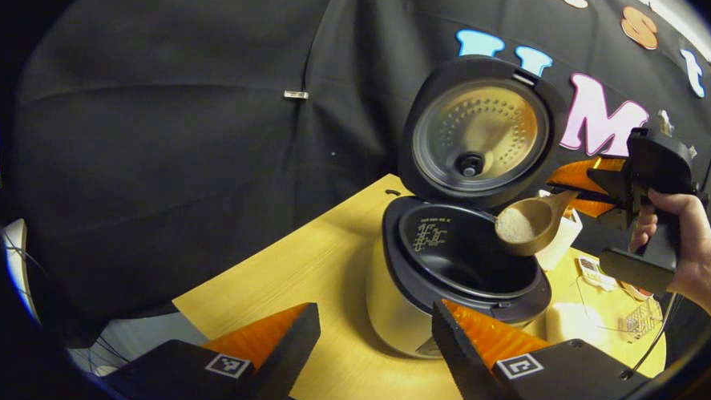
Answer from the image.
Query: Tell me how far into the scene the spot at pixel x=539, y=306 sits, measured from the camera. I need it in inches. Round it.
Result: It's 9 inches away.
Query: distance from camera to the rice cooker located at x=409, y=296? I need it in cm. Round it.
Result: Depth: 23 centimetres.
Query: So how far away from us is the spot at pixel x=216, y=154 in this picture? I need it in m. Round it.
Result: Approximately 0.68 metres.
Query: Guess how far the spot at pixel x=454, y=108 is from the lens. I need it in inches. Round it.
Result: Around 12 inches.
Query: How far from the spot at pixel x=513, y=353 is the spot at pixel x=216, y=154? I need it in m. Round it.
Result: About 0.81 metres apart.
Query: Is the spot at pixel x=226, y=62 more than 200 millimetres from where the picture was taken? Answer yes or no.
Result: yes
